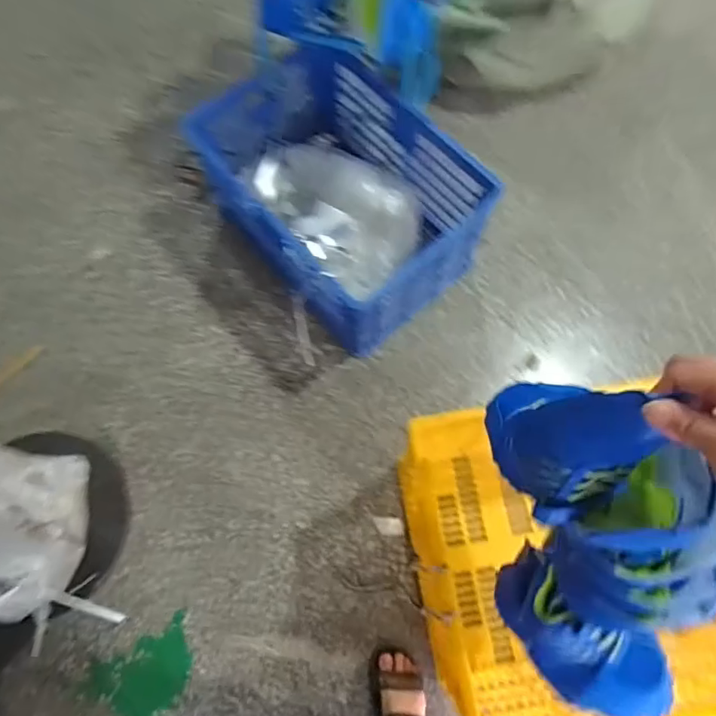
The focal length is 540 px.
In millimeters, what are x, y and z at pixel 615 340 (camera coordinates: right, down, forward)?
(635, -44, 1329)

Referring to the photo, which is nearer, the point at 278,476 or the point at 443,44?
the point at 278,476

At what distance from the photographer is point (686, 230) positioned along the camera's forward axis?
1.374m

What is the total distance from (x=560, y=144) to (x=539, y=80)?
0.186 meters

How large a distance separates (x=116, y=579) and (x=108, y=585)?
0.73 inches

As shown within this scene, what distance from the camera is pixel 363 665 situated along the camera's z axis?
3.603 ft

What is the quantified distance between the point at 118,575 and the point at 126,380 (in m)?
0.431

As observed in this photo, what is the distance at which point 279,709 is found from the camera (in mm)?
1083

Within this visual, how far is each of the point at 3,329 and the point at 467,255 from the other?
115.2cm

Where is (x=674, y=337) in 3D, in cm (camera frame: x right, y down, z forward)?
(80.7, -5.3, 137.2)

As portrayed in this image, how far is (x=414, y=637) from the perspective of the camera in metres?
1.108

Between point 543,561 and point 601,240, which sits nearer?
point 543,561

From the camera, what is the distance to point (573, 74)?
147.3 centimetres

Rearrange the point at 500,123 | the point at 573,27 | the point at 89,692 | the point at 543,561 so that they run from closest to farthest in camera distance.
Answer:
1. the point at 543,561
2. the point at 89,692
3. the point at 573,27
4. the point at 500,123

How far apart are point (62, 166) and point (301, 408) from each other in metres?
1.086

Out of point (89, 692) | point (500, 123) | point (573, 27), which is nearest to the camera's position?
point (89, 692)

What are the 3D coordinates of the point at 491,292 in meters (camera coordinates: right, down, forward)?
(0.330, -0.162, 1.337)

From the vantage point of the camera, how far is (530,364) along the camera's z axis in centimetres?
132.1

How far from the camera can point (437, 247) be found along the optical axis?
47.97 inches

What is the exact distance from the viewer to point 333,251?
131.4cm

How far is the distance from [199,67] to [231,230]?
0.709 metres

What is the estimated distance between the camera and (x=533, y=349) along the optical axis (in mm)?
1323
